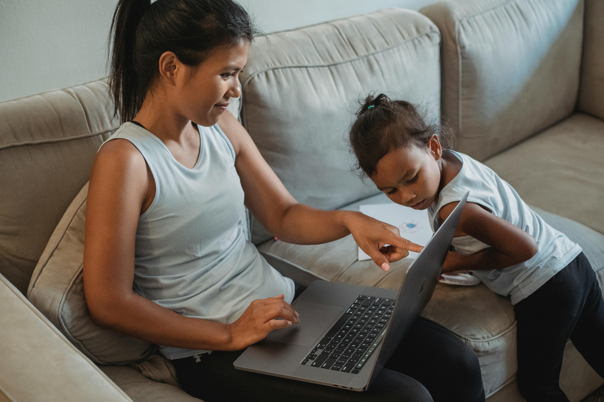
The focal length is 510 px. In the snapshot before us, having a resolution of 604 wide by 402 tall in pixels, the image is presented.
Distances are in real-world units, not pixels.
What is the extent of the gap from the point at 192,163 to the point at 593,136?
1.68 m

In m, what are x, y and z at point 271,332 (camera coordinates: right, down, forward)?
(-0.06, 0.28, 1.09)

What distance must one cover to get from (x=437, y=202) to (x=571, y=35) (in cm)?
133

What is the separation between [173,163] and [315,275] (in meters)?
0.57

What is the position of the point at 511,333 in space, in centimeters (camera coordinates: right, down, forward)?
(49, 31, 119)

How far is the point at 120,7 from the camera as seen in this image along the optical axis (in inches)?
40.9

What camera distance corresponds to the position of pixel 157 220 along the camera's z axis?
1036 mm

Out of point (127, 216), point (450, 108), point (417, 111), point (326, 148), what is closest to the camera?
point (127, 216)

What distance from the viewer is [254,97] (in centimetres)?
145

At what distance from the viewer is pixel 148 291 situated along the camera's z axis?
3.57ft

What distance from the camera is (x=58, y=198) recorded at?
3.68ft

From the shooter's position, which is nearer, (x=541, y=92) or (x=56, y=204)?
(x=56, y=204)

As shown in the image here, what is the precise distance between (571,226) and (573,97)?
0.92 meters

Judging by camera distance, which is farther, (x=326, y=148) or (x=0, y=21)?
(x=326, y=148)

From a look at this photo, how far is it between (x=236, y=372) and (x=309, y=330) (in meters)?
0.17

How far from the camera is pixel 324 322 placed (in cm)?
110

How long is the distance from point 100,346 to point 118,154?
1.26 feet

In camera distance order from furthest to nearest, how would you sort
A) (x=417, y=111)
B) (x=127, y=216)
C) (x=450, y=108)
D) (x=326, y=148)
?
(x=450, y=108) > (x=326, y=148) > (x=417, y=111) > (x=127, y=216)

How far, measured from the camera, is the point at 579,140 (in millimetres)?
2012

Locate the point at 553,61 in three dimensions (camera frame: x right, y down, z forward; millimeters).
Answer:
(986, -548, 2008)

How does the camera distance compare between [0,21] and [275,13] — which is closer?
[0,21]

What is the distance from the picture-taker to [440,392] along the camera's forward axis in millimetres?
1066

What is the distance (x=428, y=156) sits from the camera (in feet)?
3.73
